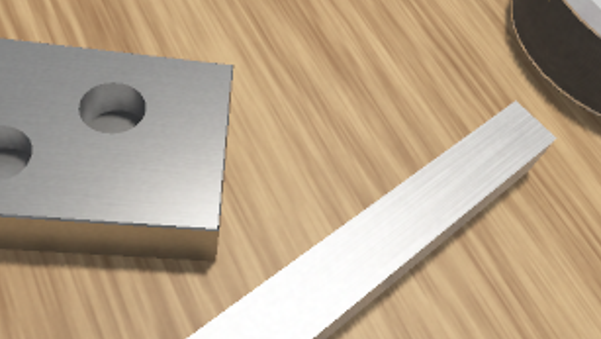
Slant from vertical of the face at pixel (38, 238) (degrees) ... 0 deg
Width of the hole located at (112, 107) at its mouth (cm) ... 1.6 centimeters
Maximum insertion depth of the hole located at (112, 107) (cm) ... 1.2 centimeters
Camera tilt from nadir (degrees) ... 33 deg
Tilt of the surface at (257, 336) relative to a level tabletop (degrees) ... 0 deg
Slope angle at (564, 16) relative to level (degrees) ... 88 deg
